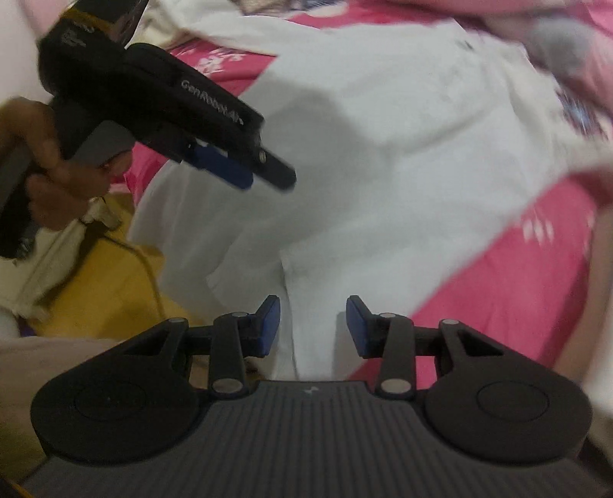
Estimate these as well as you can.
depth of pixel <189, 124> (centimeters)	11.5
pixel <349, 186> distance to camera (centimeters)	23.2
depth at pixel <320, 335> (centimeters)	17.9
